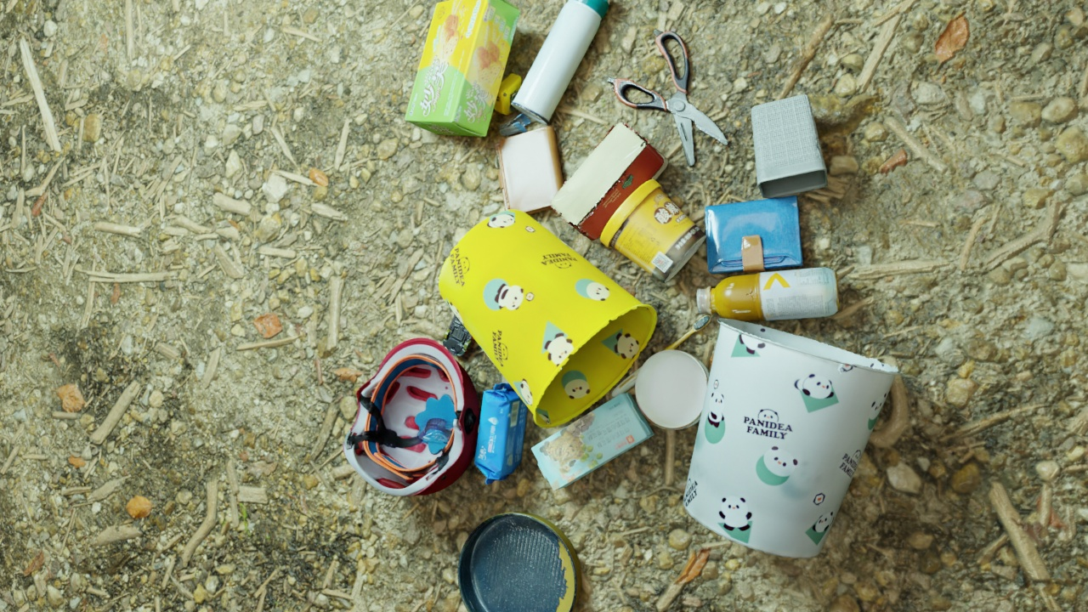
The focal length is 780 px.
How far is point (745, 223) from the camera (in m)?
1.099
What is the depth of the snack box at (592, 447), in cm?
117.3
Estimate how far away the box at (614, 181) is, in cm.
116.9
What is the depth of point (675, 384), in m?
1.091
